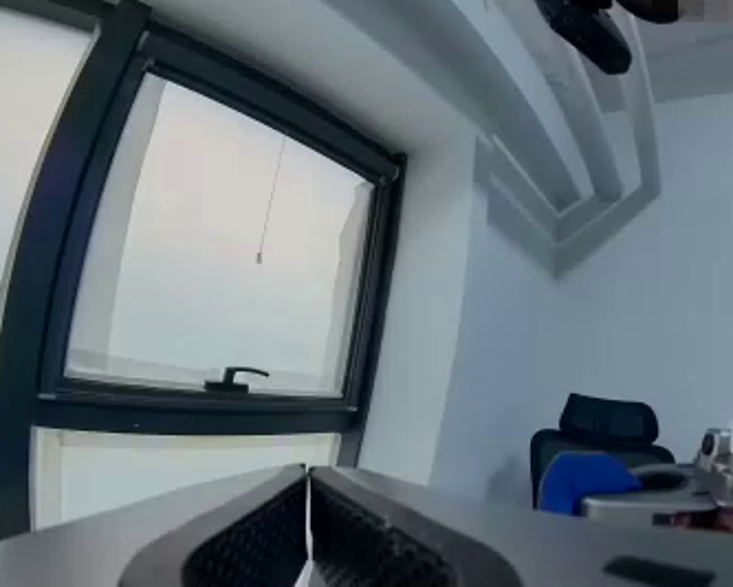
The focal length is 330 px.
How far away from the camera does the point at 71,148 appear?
0.438 meters

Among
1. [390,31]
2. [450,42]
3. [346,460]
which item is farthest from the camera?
[346,460]

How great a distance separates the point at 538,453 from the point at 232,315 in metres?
1.104

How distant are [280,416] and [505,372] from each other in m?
0.892

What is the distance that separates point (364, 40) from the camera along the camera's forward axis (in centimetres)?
65.8

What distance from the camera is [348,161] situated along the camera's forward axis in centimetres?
98.2

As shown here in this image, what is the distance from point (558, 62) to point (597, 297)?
1167 mm

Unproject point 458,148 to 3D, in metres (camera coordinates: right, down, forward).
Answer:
(0.294, -0.447, 0.993)

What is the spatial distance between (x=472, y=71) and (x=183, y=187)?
0.855 meters

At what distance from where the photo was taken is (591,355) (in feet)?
5.047

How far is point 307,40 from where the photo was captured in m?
0.665

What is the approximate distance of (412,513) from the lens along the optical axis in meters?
0.074

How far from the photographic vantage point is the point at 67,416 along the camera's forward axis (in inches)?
18.23

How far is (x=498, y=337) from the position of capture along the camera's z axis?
3.920 ft

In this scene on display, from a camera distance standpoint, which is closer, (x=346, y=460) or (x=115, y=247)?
(x=115, y=247)

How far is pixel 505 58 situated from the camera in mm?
860

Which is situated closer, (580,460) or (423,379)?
(580,460)

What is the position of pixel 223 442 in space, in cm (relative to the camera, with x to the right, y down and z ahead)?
(-35.9, 39.1, 75.8)

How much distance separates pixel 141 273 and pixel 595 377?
1.900m

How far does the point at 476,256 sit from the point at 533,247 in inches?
28.89

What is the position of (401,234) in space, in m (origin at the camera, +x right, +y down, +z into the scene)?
(0.116, -0.192, 1.080)

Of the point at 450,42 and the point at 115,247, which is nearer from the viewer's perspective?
the point at 115,247

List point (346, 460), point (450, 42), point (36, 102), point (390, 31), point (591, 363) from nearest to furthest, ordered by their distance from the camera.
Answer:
point (36, 102)
point (390, 31)
point (450, 42)
point (346, 460)
point (591, 363)
